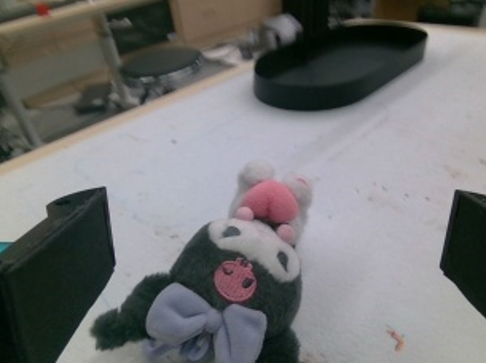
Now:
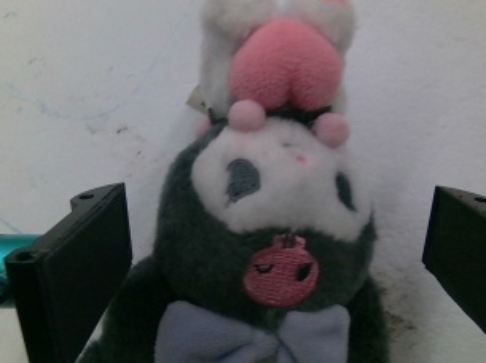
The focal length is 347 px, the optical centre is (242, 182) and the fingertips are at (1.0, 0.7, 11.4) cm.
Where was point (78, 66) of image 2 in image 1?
[165, 202]
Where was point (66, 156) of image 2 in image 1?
[134, 242]
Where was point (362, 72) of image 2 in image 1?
[328, 239]
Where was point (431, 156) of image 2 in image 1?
[359, 292]
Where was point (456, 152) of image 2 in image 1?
[376, 294]
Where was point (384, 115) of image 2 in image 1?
[335, 263]
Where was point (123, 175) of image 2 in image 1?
[163, 259]
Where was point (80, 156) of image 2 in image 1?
[142, 244]
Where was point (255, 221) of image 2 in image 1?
[230, 246]
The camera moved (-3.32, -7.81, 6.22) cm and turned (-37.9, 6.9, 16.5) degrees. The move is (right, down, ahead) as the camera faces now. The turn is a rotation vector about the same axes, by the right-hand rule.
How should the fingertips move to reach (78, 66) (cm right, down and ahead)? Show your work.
Match in image 1: (165, 202)
Lens distortion: small
With the camera's turn undone = (165, 202) rotated by (37.9, -6.9, -16.5) degrees = (72, -21)
Parallax in y = -21 - 66 = -87 px
Pixels from centre = -21 - 182 = -203 px
Depth = (focal length × move down - pixels from centre × move ahead) / parallax = (347 × (-7.81) - (-203) × 6.22) / (-87) = (-2710.07 - (-1262.66)) / (-87) = -1447.41 / (-87) = 16.6 cm
Right of the camera = (x - centre x) × depth / focal length = (78 - 242) × 16.6 / 347 = -7.8 cm
Down from the camera = (y - centre y) × depth / focal length = (66 - 182) × 16.6 / 347 = -5.5 cm
Offset = (right, down, depth) - fingertips = (-7.8, -5.5, 16.6) - (1.0, 0.7, 11.4) = (-8.8, -6.2, 5.2) cm
Would closing now pinch that exact spot? no
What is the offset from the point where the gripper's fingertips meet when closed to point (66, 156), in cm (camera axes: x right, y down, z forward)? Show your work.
Match in image 1: (134, 242)
Lens distortion: small
With the camera's turn undone = (134, 242) rotated by (37.9, -6.9, -16.5) degrees = (62, 39)
Parallax in y = 39 - 156 = -117 px
Pixels from centre = 39 - 182 = -143 px
Depth = (focal length × move down - pixels from centre × move ahead) / parallax = (347 × (-7.81) - (-143) × 6.22) / (-117) = (-2710.07 - (-889.46)) / (-117) = -1820.61 / (-117) = 15.6 cm
Right of the camera = (x - centre x) × depth / focal length = (66 - 242) × 15.6 / 347 = -7.9 cm
Down from the camera = (y - centre y) × depth / focal length = (156 - 182) × 15.6 / 347 = -1.2 cm
Offset = (right, down, depth) - fingertips = (-7.9, -1.2, 15.6) - (1.0, 0.7, 11.4) = (-8.9, -1.9, 4.2) cm
Would closing now pinch that exact spot? no
